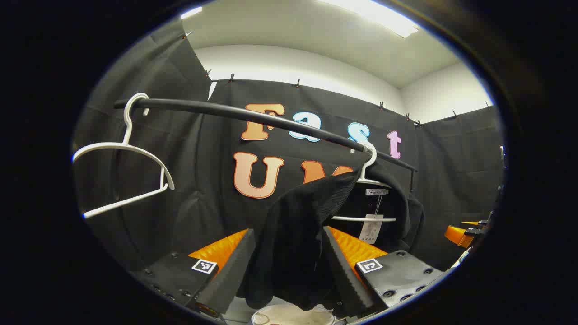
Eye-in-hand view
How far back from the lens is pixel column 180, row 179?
0.713 m

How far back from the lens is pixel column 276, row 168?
0.922 m

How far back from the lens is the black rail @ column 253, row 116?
0.195 m

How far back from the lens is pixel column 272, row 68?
1.190 m

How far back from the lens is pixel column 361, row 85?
1.351 m

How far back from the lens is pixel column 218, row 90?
1.011 m

